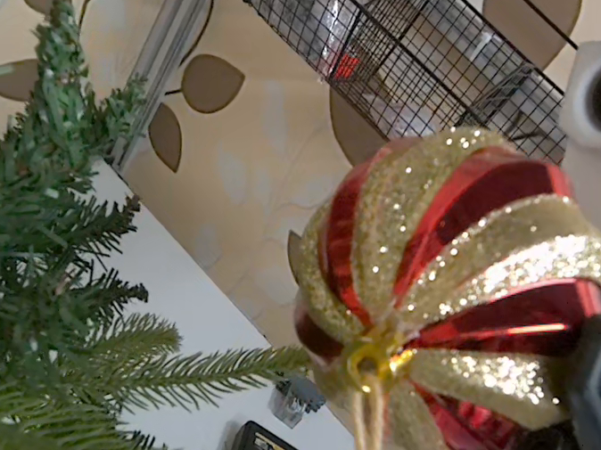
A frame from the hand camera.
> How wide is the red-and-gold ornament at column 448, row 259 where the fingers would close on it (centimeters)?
Probably around 6.9 cm.
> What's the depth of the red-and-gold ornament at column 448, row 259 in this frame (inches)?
Approximately 5.4 in.
